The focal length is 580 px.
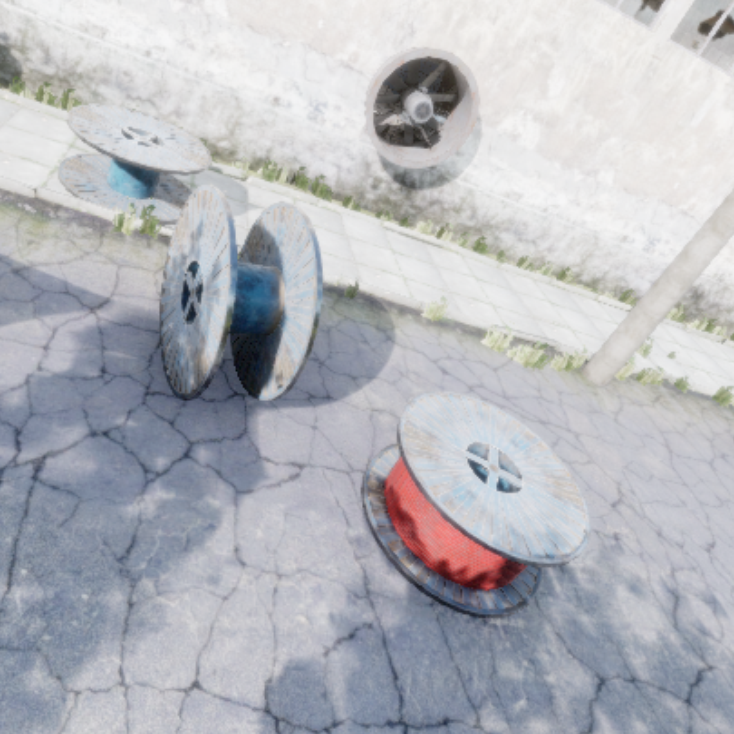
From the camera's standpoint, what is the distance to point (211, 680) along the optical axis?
4111 mm

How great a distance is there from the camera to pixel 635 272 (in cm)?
1510

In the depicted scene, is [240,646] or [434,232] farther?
[434,232]

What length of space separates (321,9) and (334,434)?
25.9 ft

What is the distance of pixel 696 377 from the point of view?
1326 centimetres

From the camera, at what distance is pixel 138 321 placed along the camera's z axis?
6.55m

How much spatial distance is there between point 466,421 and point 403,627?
2.14 m

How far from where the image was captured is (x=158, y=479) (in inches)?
201

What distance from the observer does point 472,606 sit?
18.2ft

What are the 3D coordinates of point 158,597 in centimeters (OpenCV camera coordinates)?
(-155, 168, 436)

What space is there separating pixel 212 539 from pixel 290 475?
1112 millimetres

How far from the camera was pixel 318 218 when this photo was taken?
11.1m

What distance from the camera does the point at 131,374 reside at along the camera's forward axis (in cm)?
589

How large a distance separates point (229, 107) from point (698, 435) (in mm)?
10591

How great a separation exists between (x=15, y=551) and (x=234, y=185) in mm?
8037

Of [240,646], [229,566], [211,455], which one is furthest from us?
[211,455]

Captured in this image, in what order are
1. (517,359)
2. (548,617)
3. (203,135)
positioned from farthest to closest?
(203,135) → (517,359) → (548,617)

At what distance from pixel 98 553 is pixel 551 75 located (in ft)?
38.1

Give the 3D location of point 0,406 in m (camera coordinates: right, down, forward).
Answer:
(-3.19, 0.33, 4.93)

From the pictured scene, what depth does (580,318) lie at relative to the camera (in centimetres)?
1308

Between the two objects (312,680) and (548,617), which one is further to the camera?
(548,617)

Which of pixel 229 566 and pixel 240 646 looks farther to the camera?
pixel 229 566

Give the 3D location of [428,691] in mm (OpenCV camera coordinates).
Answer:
(466, 2520, 4786)
